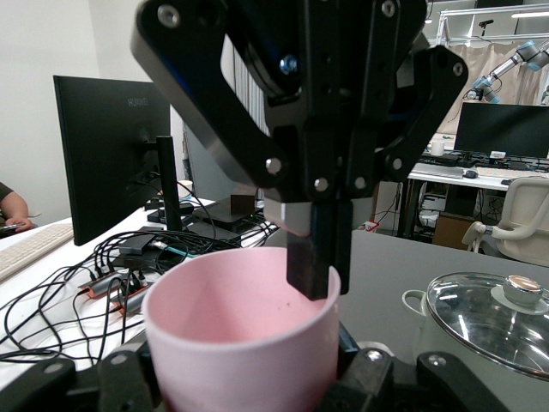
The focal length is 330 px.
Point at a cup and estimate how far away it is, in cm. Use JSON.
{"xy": [263, 368], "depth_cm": 8.3}
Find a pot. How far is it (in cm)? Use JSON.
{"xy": [486, 319], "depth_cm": 45.5}
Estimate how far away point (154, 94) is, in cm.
92.3
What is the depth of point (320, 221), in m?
0.117
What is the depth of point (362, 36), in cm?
11.2
